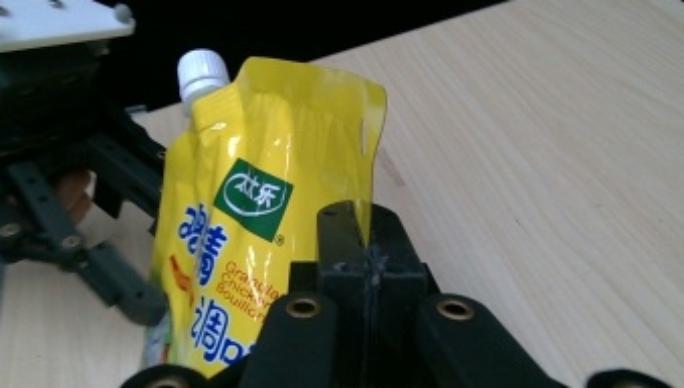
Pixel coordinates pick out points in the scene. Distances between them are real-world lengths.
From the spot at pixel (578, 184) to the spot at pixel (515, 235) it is 6 centimetres.
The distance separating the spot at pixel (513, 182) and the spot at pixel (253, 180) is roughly 24 centimetres.
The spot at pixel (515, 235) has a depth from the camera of 28 centimetres.
